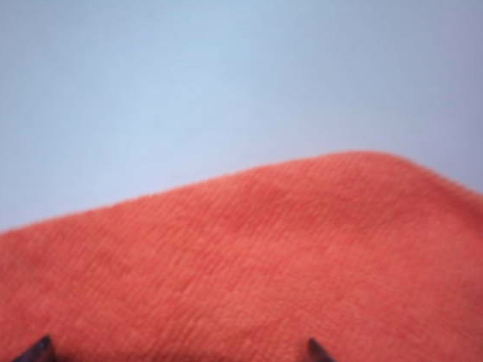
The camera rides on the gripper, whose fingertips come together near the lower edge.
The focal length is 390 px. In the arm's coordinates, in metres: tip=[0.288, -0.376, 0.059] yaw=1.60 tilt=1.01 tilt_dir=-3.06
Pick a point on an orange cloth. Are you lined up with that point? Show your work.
Orange cloth: at (190, 292)
Going straight down, the gripper lands at: (184, 359)
Error right in the picture: about 0.000 m
Error up in the picture: about 0.018 m
Picture right, in the arm's axes = (cos(yaw), sin(yaw)) = (cos(1.60), sin(1.60)) = (-0.029, 1.000)
Picture up, in the arm's axes = (-sin(yaw), cos(yaw)) = (-1.000, -0.029)
Move = error right * picture right + error up * picture up = 0.000 * (-0.029, 1.000) + 0.018 * (-1.000, -0.029) = (-0.018, -0.001) m
Target = tip + move = (0.288, -0.376) + (-0.018, -0.001) = (0.270, -0.377) m
Distance to move = sqrt((-0.018)^2 + (-0.001)^2) = 0.018 m
Lined up (within 0.02 m)? 0.018 < 0.02, so yes
